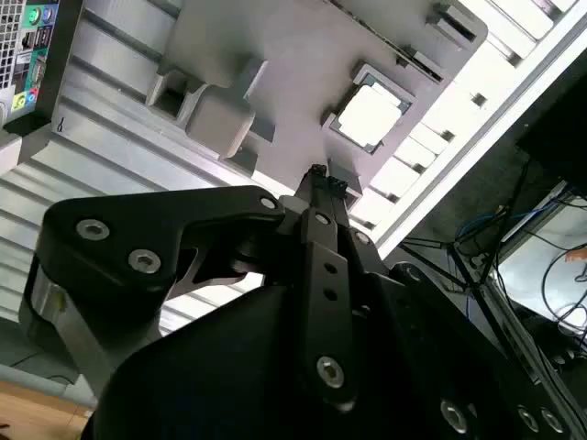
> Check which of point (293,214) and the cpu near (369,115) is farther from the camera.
the cpu near (369,115)
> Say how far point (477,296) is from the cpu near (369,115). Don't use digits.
ninety-six centimetres
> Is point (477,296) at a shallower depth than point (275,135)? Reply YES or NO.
NO
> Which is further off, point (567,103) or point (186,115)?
point (567,103)
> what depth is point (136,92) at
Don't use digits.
thirty-two centimetres
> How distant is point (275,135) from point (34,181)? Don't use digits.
twenty-six centimetres
